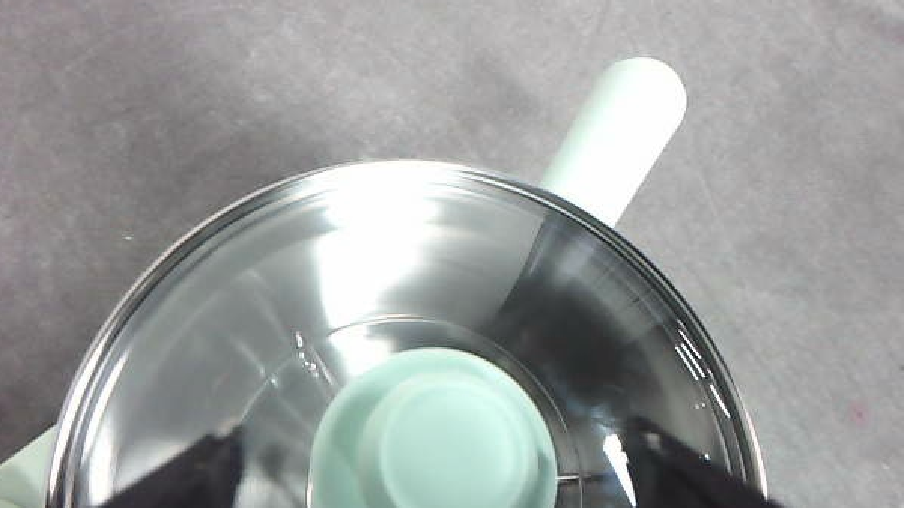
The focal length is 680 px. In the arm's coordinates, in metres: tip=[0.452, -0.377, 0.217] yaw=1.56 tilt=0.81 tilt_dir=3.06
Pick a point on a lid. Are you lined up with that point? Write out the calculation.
Lid: at (283, 305)
Spot straight below the gripper: (439, 441)
Gap right in the image ≈ -0.037 m
Gap up in the image ≈ 0.045 m
Image right, in the arm's axes = (cos(yaw), sin(yaw)) = (cos(1.56), sin(1.56)) = (0.011, 1.000)
Image up, in the arm's axes = (-sin(yaw), cos(yaw)) = (-1.000, 0.011)
Move = gap right * image right + gap up * image up = -0.037 * (0.011, 1.000) + 0.045 * (-1.000, 0.011) = (-0.045, -0.037) m
Target = tip + move = (0.452, -0.377) + (-0.045, -0.037) = (0.407, -0.414) m
Distance to move = sqrt((-0.045)^2 + (-0.037)^2) = 0.058 m
Lined up (within 0.02 m)? 0.058 >= 0.02, so no
